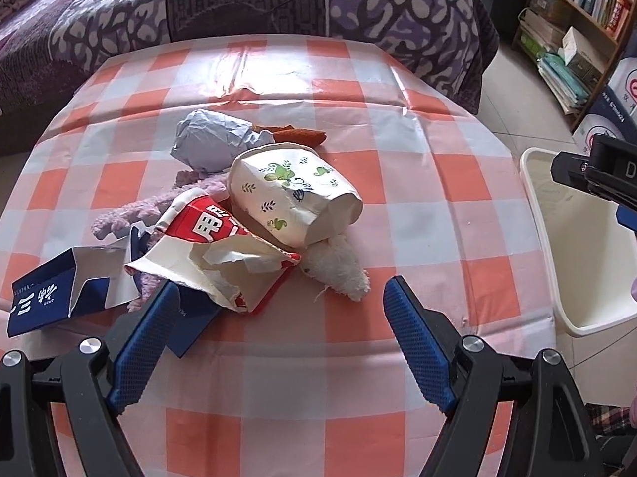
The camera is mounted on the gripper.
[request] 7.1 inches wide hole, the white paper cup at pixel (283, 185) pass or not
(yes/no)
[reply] Yes
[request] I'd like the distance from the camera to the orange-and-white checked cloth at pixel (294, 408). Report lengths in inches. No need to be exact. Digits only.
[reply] 7
